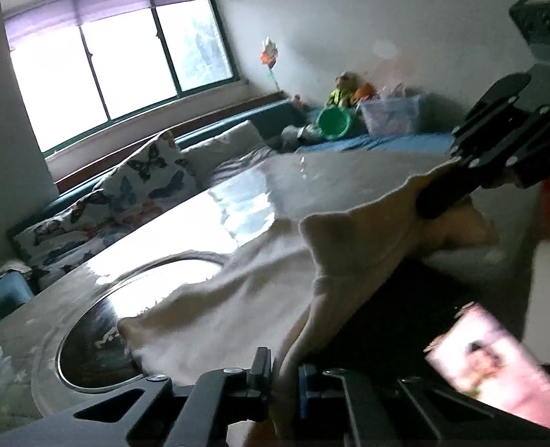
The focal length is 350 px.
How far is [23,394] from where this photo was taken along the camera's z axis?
0.30m

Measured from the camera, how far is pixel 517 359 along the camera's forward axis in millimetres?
187

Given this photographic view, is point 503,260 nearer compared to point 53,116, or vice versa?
point 503,260

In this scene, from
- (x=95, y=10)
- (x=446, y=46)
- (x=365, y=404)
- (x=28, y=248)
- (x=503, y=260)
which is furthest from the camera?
(x=95, y=10)

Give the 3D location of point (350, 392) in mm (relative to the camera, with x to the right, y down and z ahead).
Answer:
(22, 48, 89)

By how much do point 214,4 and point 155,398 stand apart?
3.84 metres

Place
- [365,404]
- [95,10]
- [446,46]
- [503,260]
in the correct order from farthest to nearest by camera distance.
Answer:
[95,10] > [446,46] > [503,260] > [365,404]

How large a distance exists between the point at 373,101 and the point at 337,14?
829mm

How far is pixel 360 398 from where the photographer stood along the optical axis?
83mm

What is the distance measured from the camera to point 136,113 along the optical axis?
2.79m

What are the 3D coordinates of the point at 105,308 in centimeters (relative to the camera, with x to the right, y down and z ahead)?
(-24.3, 11.4, 44.2)

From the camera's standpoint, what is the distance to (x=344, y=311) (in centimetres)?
17.3

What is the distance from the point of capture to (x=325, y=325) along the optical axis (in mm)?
165

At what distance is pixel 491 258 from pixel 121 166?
78.62 inches

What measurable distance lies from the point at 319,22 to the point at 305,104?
0.75 metres

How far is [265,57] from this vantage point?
264.2 centimetres

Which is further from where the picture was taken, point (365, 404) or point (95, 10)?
point (95, 10)

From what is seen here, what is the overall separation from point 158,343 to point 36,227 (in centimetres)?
176.8

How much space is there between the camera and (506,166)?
16.3 cm

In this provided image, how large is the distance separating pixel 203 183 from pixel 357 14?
5.410ft

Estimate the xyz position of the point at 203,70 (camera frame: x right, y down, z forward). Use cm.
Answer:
(-70.4, -153.0, 316.6)

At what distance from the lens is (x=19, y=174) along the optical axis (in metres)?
1.66

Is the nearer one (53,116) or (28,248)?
(28,248)
